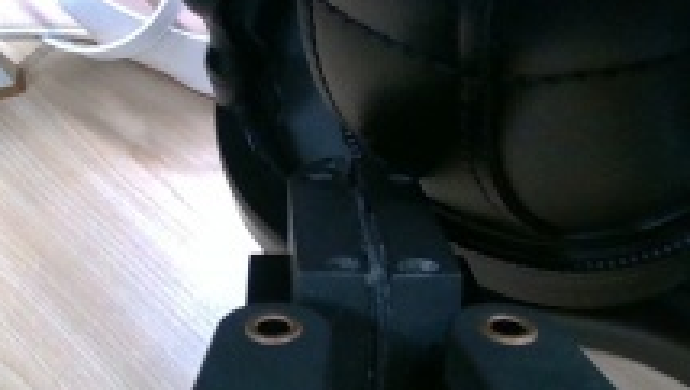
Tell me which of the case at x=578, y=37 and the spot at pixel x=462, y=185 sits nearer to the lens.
case at x=578, y=37

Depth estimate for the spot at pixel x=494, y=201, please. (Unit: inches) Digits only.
3.9

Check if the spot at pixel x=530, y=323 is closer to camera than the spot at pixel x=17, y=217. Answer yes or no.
yes

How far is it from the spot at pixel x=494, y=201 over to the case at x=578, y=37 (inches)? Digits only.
1.3

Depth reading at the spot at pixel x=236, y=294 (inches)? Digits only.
10.8

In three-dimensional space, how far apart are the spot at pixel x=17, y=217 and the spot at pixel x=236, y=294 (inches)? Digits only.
4.4

